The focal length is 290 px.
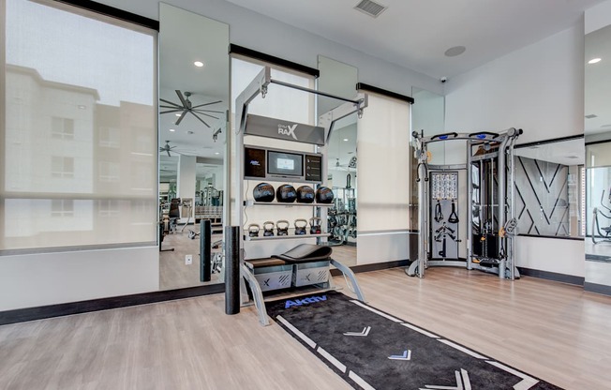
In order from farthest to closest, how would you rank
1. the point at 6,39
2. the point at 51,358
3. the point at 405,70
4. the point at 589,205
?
the point at 405,70 > the point at 589,205 > the point at 6,39 > the point at 51,358

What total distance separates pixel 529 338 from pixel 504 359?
556mm

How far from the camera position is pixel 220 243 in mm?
4016

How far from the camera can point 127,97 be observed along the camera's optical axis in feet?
10.9

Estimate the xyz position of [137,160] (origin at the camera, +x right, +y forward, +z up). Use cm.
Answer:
(-196, 336, 40)

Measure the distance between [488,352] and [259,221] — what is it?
2.97 meters

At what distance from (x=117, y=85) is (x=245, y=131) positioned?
1.50m

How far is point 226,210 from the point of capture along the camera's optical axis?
12.9 ft

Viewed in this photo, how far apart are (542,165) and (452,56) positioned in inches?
96.5

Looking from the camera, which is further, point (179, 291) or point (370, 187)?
point (370, 187)

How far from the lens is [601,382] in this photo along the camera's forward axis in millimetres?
1888

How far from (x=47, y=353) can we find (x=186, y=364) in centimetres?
115

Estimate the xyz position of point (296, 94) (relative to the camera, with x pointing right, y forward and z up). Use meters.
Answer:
(-0.14, 4.49, 1.57)

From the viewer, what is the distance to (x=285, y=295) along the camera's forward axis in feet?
12.0

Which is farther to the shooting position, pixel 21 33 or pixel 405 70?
pixel 405 70

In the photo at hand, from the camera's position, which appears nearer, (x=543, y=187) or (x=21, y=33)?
(x=21, y=33)

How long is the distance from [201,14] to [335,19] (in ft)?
6.14

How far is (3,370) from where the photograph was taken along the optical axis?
6.55 feet

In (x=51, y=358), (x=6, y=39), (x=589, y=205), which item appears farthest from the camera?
(x=589, y=205)

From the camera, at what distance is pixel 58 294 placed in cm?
296

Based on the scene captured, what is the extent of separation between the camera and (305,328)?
8.77 ft

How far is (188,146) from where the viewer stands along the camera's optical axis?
14.0 feet

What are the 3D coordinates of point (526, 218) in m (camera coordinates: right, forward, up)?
(3.74, 4.90, -0.41)
